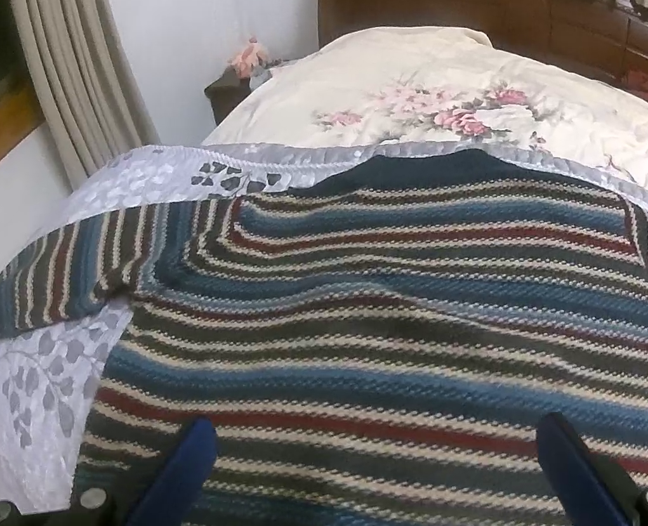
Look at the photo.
> Roughly how much farther back than the spot at column 502, row 134 is the spot at column 238, row 115?
28.5 centimetres.
> distance from camera to the spot at column 517, row 291?
26.9 centimetres.
> Estimate the camera's range to the spot at column 261, row 235.
41.0 centimetres.
> The spot at column 250, row 80 closer than the spot at column 165, row 396? Yes or no?
No.
> The spot at column 483, row 245 is how far from the camera?
30.5 centimetres.
> What distance is there between the spot at column 250, row 80 and the spot at column 238, row 115?
67.9 centimetres.
